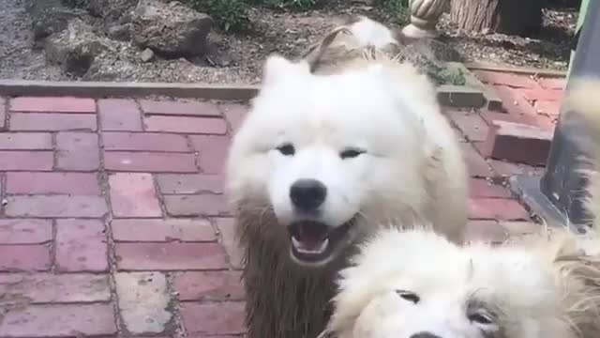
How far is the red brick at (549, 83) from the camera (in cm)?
552.0
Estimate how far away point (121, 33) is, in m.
5.418
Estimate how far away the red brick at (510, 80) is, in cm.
547.7
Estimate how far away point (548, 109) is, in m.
5.148
